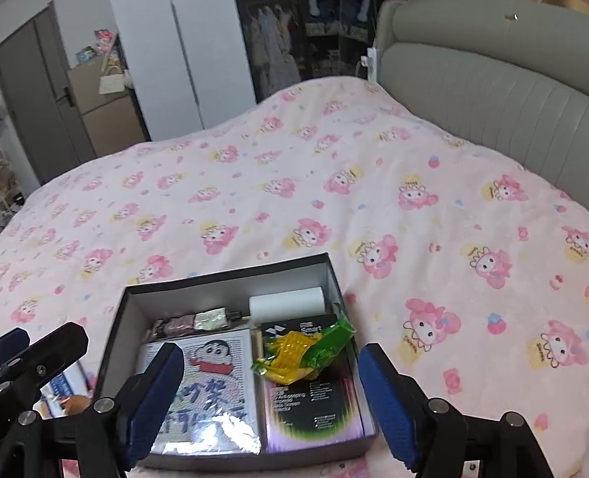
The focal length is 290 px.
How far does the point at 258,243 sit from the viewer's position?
54.9 centimetres

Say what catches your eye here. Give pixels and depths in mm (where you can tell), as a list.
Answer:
- grey door [34,88]
- white wardrobe [180,41]: 1452 mm
- dark screen-protector pack [312,414]: 274 mm
- dark box [227,277]: 376 mm

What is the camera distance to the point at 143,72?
1510 millimetres

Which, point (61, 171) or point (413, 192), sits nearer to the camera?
point (413, 192)

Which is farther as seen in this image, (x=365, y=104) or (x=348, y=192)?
(x=365, y=104)

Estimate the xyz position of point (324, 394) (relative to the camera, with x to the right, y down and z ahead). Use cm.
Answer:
(3.7, 17.3, 29.2)

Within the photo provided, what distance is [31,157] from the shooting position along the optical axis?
1.94 metres

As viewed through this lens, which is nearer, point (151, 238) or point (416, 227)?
point (416, 227)

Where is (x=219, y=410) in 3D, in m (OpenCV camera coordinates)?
(-0.084, 0.196, 0.284)

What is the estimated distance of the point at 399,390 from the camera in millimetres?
80

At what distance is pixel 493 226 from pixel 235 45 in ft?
5.90

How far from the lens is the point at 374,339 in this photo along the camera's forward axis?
36.1 cm

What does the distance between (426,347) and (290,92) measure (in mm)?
1003

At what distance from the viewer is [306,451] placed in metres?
0.20

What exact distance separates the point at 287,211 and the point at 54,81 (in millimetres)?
2673

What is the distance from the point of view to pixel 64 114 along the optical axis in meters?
1.84

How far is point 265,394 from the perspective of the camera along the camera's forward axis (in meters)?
0.30

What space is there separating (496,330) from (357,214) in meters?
0.34
